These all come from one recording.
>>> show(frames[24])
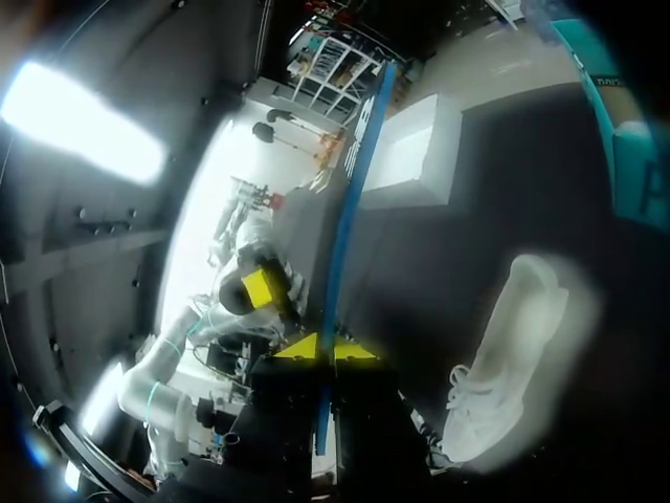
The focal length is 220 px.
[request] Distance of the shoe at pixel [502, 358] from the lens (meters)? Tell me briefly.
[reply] Somewhere near 0.17 meters.
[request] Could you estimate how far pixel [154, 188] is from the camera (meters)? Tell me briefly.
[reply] The depth is 3.23 meters.
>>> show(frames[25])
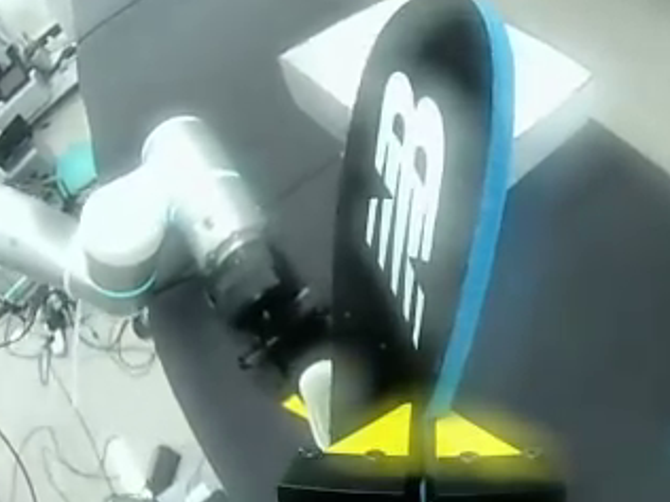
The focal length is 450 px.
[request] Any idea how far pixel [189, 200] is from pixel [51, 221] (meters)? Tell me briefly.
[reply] I get 0.21 meters.
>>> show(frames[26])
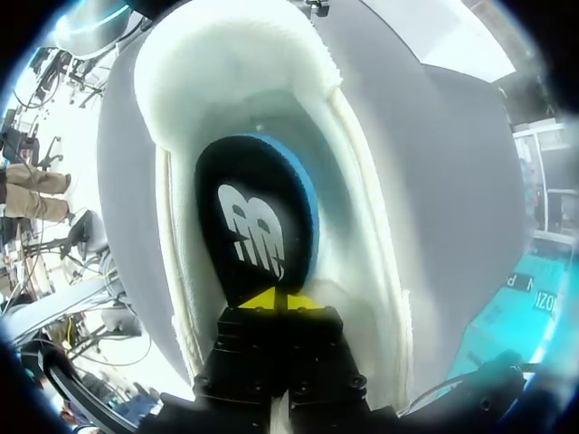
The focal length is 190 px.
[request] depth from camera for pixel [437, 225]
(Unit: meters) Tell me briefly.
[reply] Estimated at 0.14 meters.
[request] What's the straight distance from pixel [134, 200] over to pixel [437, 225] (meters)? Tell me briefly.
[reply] Just about 0.28 meters.
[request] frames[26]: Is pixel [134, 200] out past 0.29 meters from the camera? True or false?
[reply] false
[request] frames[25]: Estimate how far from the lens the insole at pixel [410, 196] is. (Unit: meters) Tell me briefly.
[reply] 0.13 meters.
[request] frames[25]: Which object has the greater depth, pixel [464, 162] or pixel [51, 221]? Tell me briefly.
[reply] Pixel [51, 221] lies farther out.
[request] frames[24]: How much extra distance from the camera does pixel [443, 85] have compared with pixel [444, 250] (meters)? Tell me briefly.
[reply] 1.31 meters behind.
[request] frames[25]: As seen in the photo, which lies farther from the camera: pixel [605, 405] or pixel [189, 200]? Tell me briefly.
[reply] That's pixel [189, 200].
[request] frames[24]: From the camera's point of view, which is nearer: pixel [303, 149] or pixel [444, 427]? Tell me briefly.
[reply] It looks like pixel [444, 427] is nearer.
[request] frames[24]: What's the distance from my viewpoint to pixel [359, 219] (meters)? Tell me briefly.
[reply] The depth is 0.80 meters.
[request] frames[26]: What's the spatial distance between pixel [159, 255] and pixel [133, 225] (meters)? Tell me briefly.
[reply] Approximately 0.04 meters.
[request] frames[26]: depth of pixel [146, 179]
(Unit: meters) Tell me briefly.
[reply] I'd estimate 0.13 meters.
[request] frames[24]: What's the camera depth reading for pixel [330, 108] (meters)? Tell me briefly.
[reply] 4.06 meters.
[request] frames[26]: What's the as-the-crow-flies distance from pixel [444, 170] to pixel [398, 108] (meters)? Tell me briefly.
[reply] ~0.08 meters
